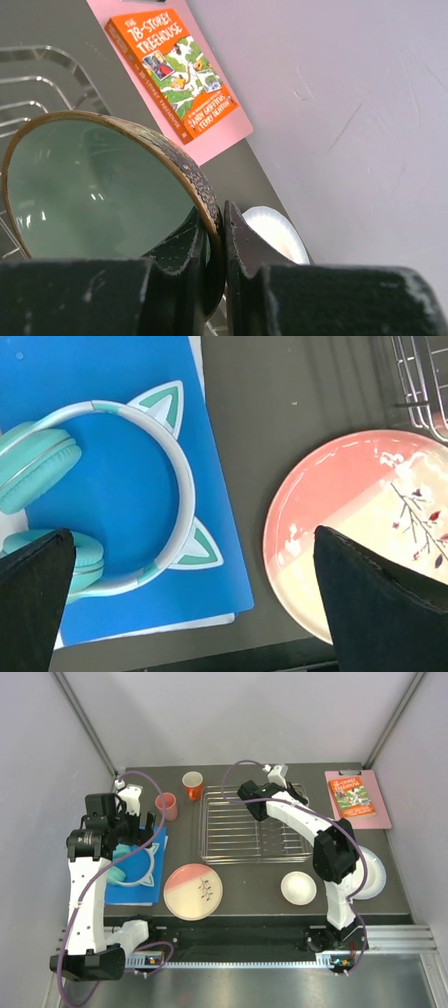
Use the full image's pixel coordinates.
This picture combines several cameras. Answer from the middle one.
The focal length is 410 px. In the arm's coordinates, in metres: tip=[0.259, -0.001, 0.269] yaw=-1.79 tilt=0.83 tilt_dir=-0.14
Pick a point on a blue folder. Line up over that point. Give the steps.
Blue folder: pixel (57, 368)
Where the gripper would land: (218, 493)
Offset right in the image ≈ -0.152 m
Offset up in the image ≈ 0.121 m
Image right, in the arm's axes = (cos(yaw), sin(yaw)) = (cos(-1.79), sin(-1.79)) = (-0.217, -0.976)
Image up, in the arm's axes = (-sin(yaw), cos(yaw)) = (0.976, -0.217)
Move = offset right * image right + offset up * image up = -0.152 * (-0.217, -0.976) + 0.121 * (0.976, -0.217) = (0.151, 0.122) m
New position = tip + move = (0.259, -0.001) + (0.151, 0.122) = (0.410, 0.121) m
Distance to move = sqrt(0.151^2 + 0.122^2) = 0.194 m
Lined up already (within 0.02 m)? 0.194 >= 0.02, so no
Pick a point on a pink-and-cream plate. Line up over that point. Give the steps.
Pink-and-cream plate: pixel (379, 526)
Where the gripper would land: (218, 493)
Offset right in the image ≈ 0.149 m
Offset up in the image ≈ -0.031 m
Image right, in the arm's axes = (cos(yaw), sin(yaw)) = (cos(-1.79), sin(-1.79)) = (-0.217, -0.976)
Image up, in the arm's axes = (-sin(yaw), cos(yaw)) = (0.976, -0.217)
Move = offset right * image right + offset up * image up = 0.149 * (-0.217, -0.976) + (-0.031) * (0.976, -0.217) = (-0.063, -0.139) m
New position = tip + move = (0.259, -0.001) + (-0.063, -0.139) = (0.196, -0.140) m
Distance to move = sqrt((-0.063)^2 + (-0.139)^2) = 0.153 m
Lined up already (within 0.02 m)? 0.153 >= 0.02, so no
